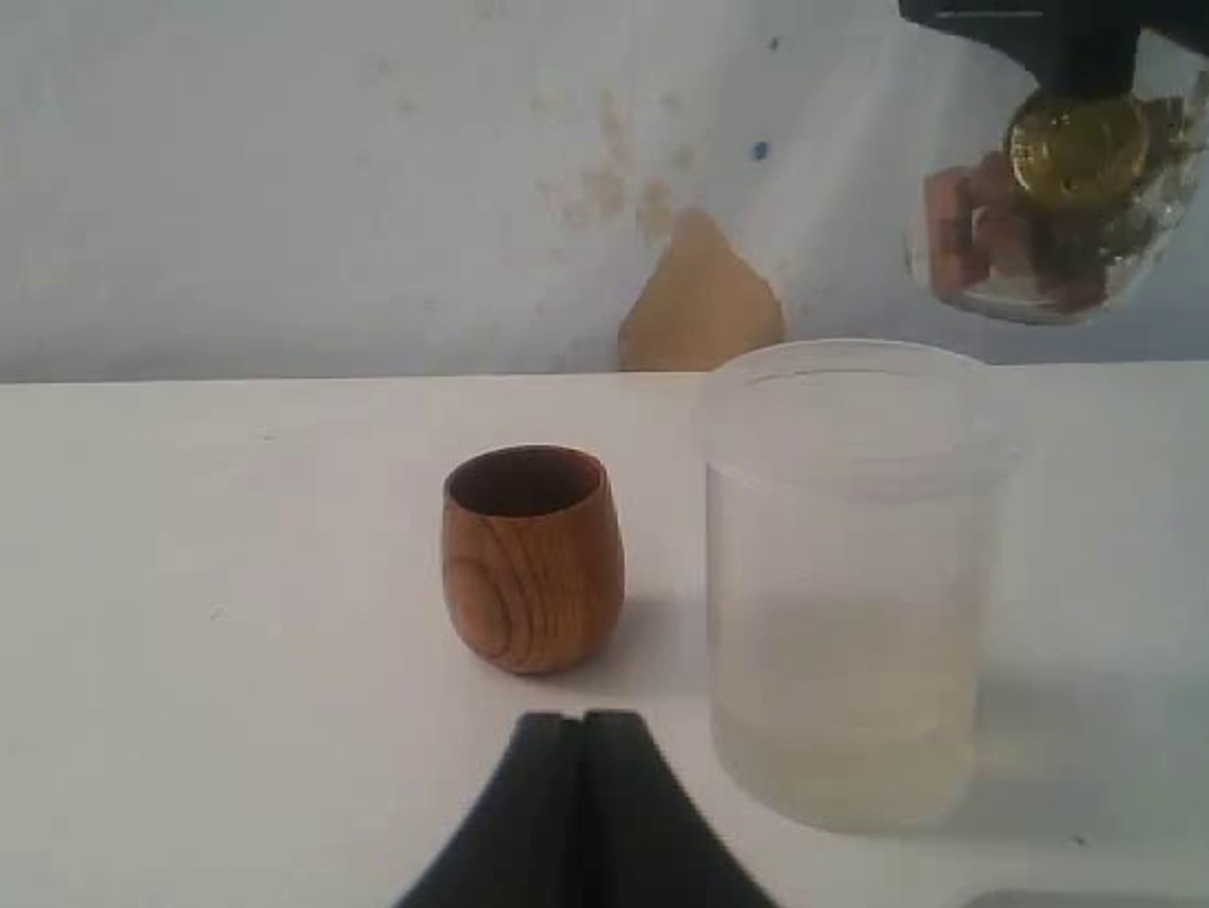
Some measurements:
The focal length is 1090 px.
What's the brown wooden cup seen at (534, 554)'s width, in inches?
Roughly 2.8 inches
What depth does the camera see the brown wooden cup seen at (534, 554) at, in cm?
Roughly 40.4 centimeters
